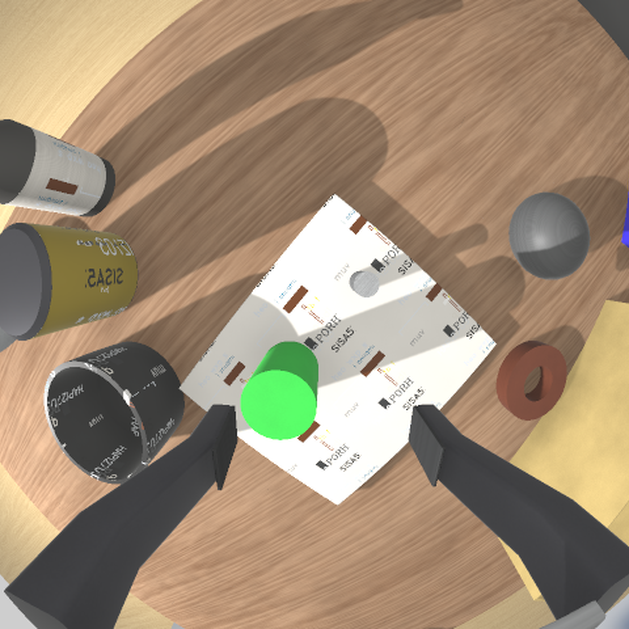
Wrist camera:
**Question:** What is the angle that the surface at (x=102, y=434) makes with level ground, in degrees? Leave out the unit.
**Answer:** 88

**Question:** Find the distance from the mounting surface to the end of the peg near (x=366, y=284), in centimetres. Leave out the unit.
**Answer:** 3

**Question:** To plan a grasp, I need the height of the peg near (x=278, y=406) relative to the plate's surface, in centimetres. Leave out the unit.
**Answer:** 7

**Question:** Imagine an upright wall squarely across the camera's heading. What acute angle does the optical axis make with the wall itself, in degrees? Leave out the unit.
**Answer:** 8

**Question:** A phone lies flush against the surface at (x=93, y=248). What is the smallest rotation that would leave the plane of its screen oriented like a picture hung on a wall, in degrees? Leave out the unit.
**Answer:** 0

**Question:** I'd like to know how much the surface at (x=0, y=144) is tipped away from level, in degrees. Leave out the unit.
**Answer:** 65

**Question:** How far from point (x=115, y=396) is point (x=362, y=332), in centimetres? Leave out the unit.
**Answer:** 23

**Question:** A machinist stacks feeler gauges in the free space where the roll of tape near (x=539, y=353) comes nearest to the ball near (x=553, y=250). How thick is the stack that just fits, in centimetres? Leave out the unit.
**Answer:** 6

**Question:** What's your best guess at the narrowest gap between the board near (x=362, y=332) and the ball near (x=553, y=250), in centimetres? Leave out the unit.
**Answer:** 6

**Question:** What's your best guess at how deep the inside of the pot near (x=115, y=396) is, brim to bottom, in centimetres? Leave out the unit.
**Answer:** 7

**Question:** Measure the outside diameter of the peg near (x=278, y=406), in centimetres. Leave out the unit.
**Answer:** 4

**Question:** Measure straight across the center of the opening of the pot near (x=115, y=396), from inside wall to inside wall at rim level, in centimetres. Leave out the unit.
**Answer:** 9

